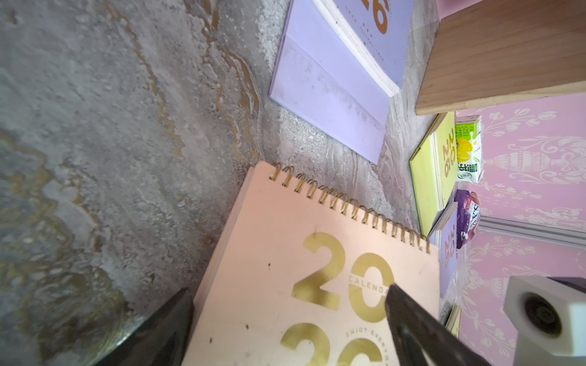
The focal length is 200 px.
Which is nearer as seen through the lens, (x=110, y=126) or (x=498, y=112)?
(x=110, y=126)

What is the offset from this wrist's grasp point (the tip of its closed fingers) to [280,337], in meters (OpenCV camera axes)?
(-0.005, 0.022, 0.005)

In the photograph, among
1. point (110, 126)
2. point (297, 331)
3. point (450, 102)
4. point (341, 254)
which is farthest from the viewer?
point (450, 102)

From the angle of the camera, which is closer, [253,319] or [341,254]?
[253,319]

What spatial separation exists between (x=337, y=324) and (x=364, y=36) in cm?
20.7

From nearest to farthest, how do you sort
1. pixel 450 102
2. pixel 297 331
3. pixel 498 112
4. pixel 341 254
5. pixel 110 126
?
1. pixel 110 126
2. pixel 297 331
3. pixel 341 254
4. pixel 450 102
5. pixel 498 112

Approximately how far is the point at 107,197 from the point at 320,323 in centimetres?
11.6

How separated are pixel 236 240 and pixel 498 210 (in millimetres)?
966

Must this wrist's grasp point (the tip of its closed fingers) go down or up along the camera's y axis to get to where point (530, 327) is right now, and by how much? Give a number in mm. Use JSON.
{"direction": "down", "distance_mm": 37}

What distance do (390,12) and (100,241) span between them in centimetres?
28.4

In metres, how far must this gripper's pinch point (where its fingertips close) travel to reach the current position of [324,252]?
0.035

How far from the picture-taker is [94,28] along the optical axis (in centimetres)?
7.9

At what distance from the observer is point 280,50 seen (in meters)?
0.134

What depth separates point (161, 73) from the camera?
95 millimetres

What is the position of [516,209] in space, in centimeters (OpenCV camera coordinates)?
(73.7, 9.2, 66.6)

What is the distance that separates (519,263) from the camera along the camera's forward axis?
67.2 centimetres

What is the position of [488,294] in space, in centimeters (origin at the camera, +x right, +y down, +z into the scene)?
(65.4, 35.5, 67.6)

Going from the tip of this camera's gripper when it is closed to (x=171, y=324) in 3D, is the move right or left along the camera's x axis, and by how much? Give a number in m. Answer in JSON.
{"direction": "left", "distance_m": 0.045}

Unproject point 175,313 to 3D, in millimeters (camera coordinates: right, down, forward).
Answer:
(-45, 49, 80)

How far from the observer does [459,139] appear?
1.411ft

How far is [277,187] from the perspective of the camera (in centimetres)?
12.0

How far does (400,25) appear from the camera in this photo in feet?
0.732

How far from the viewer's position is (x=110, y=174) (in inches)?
3.34

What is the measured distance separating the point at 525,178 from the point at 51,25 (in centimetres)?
88.0

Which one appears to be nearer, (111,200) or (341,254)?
(111,200)

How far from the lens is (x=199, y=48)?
0.343 feet
